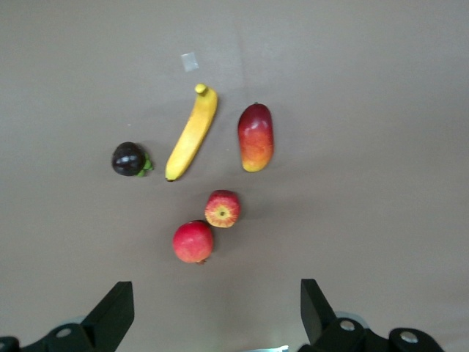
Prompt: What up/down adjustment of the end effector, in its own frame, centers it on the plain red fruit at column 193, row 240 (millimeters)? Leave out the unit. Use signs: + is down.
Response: +83

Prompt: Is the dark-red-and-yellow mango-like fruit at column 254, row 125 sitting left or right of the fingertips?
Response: right

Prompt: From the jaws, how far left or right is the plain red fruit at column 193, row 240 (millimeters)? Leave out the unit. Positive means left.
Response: +71

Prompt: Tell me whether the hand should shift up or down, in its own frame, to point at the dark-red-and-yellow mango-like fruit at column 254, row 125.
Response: up

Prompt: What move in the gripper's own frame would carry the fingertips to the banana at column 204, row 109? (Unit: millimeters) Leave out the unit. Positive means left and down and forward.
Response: +47, -153, +343

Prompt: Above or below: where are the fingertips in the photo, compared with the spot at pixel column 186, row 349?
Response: above

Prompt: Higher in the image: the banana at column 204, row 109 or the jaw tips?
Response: the banana at column 204, row 109

